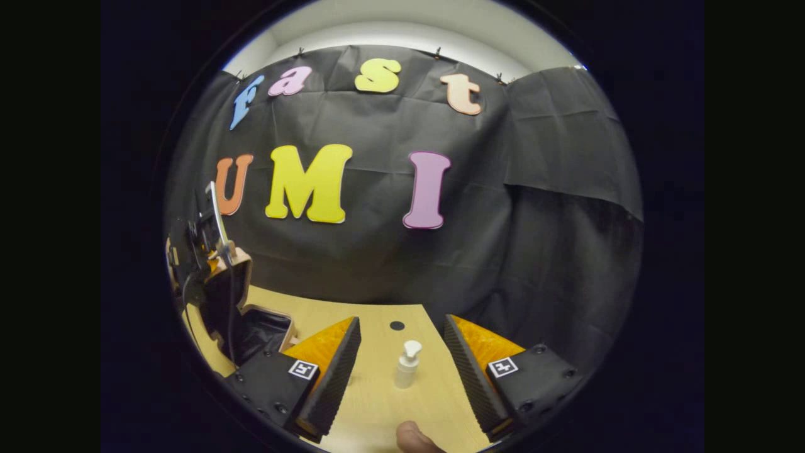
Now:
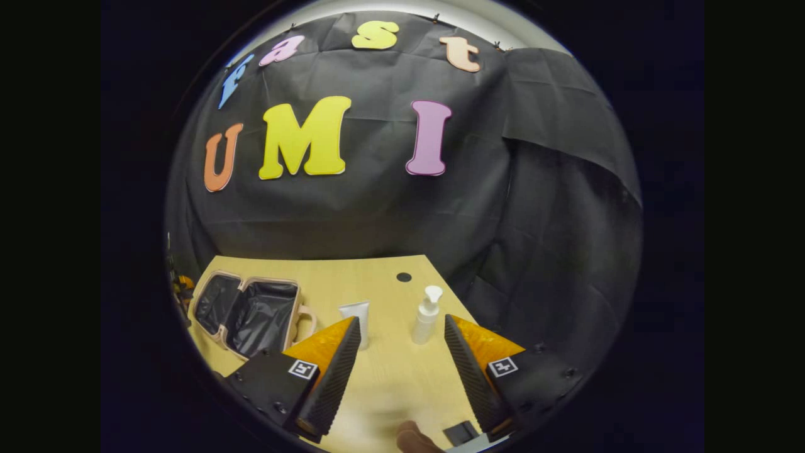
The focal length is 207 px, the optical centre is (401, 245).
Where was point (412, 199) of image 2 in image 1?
[410, 250]
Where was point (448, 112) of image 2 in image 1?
[446, 163]
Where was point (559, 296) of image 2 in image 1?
[558, 344]
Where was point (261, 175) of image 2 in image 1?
[268, 212]
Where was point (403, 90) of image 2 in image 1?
[403, 140]
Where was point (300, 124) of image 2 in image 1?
[305, 170]
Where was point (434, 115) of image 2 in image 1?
[432, 167]
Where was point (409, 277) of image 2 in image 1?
[402, 325]
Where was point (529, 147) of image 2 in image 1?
[531, 191]
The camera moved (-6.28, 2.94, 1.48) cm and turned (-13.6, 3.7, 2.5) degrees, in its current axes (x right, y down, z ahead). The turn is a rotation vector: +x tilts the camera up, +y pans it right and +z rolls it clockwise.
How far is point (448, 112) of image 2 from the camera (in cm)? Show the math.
Same point in image 1: (446, 163)
Lens distortion: too large to triangulate
Depth ~ 61.7 cm
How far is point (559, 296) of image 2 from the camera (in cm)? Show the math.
Same point in image 1: (558, 344)
Lens distortion: too large to triangulate
Depth ~ 65.8 cm
